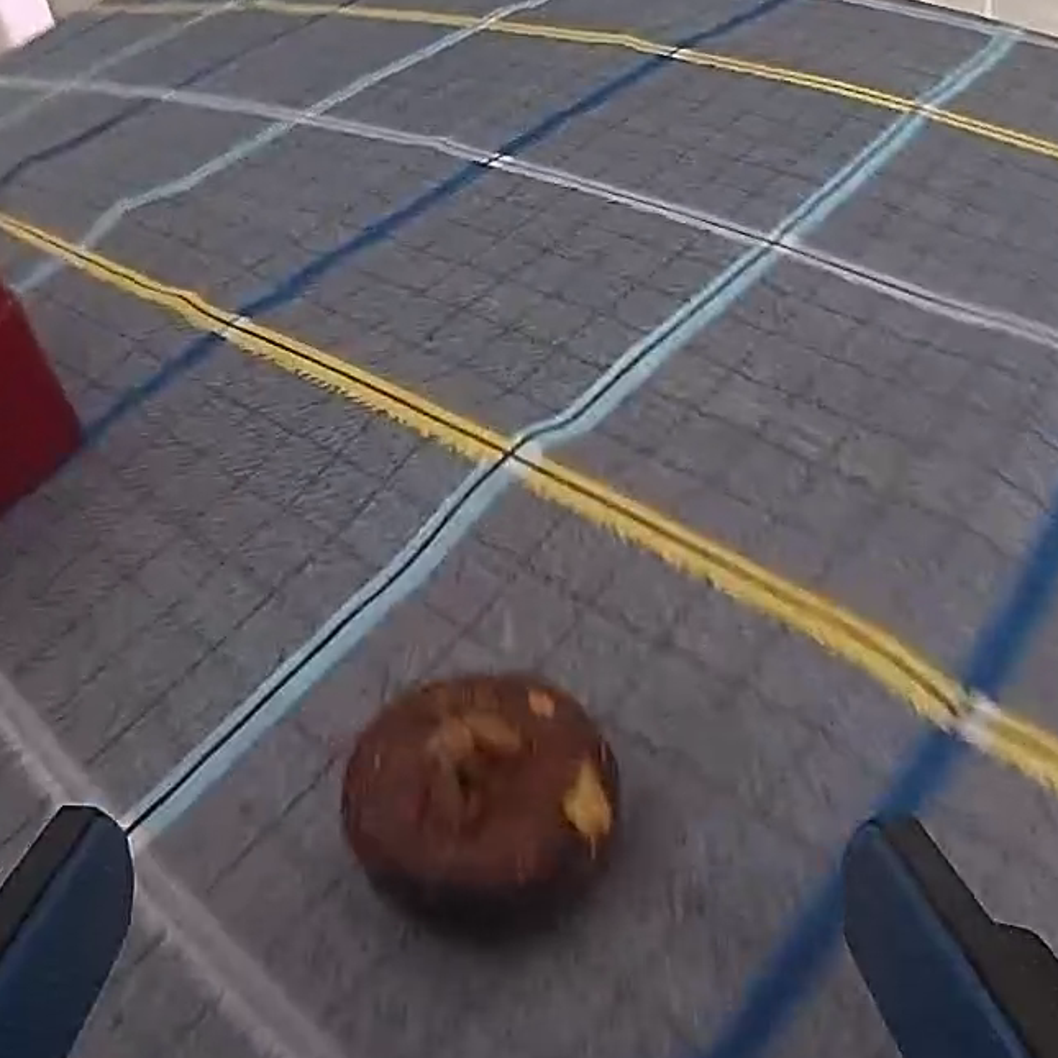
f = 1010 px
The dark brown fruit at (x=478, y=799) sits 5.4 in from the camera.
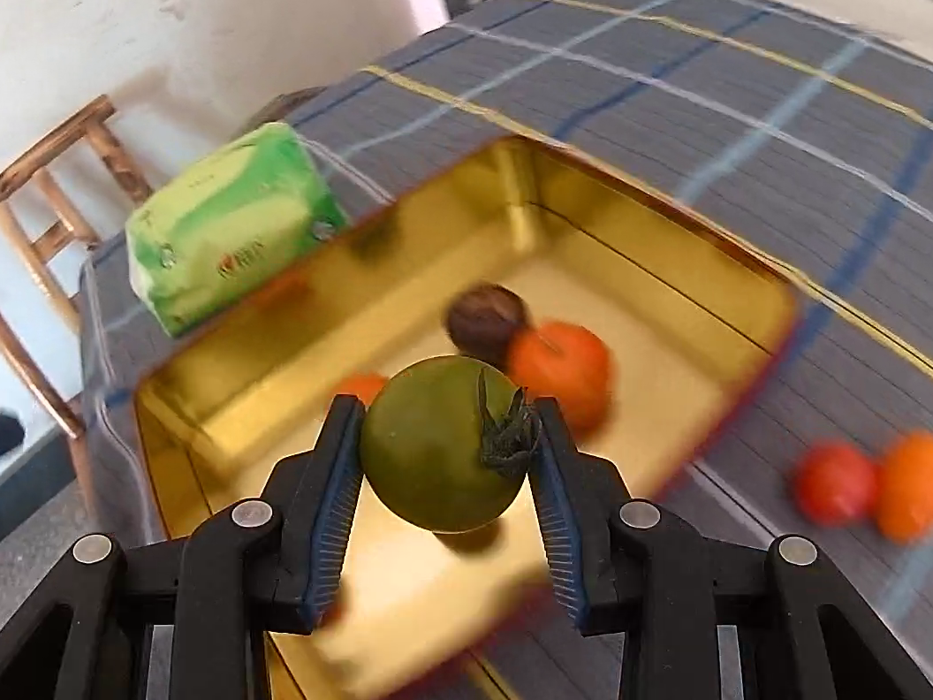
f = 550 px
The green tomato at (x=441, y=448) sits 3.9 in from the camera.
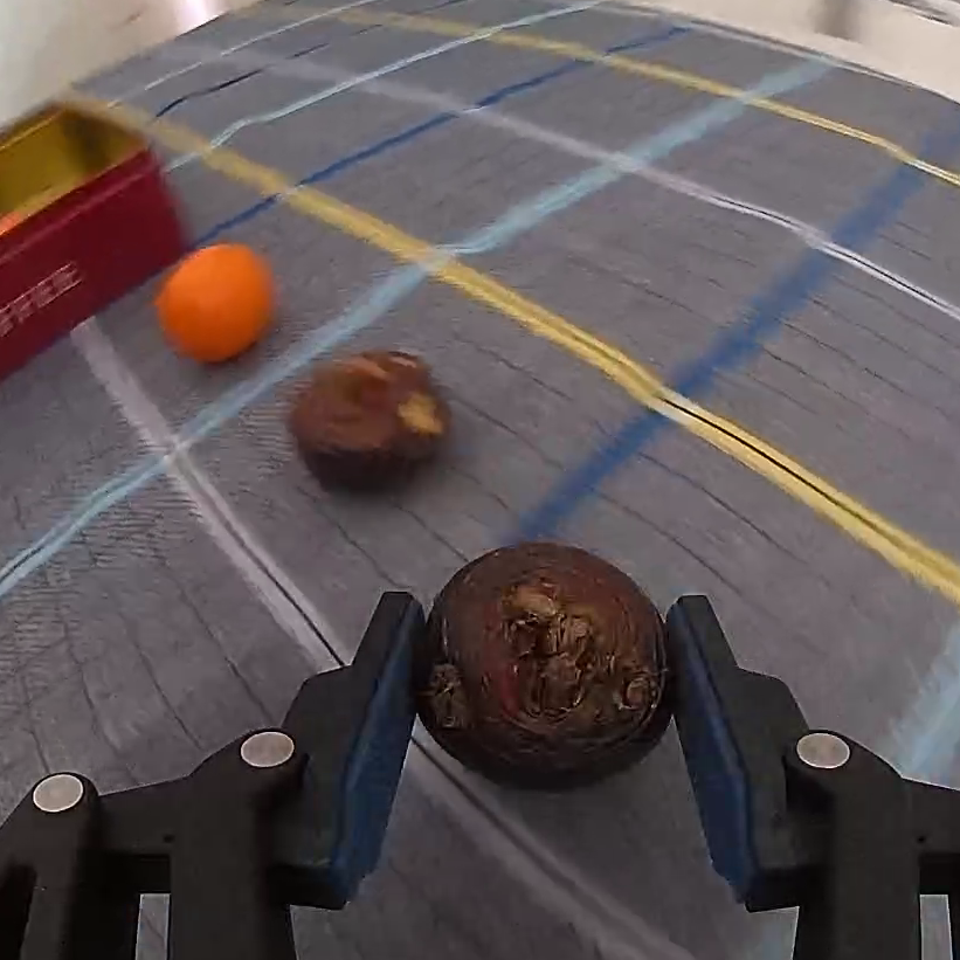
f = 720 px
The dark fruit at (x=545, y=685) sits 4.0 in from the camera.
